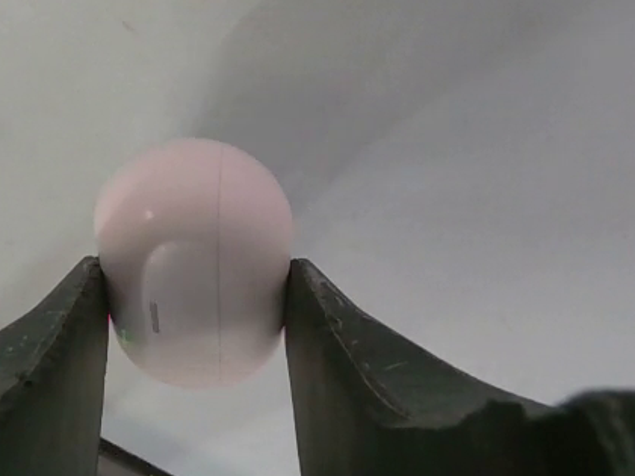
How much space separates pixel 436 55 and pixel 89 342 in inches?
3.86

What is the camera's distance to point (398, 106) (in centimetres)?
15.8

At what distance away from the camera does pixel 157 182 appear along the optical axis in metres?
0.111

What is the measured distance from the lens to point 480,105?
0.528 ft

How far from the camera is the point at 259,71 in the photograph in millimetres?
147

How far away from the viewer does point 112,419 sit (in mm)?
222

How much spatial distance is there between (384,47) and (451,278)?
76 millimetres

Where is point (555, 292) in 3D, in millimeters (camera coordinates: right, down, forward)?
(68, 15, 206)

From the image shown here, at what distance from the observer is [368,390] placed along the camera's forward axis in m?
0.078

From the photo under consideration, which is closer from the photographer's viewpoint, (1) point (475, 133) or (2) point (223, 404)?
(1) point (475, 133)

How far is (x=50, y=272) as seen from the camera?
0.176 metres

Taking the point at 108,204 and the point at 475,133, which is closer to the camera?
the point at 108,204

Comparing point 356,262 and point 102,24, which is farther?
point 356,262

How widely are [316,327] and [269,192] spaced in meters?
0.031

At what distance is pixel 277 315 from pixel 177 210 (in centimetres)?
3.3

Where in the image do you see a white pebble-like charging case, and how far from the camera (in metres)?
(195, 259), 0.113 metres

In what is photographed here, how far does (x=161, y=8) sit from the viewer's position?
0.134 m

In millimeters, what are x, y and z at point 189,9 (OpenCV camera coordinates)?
(-27, -49, 135)
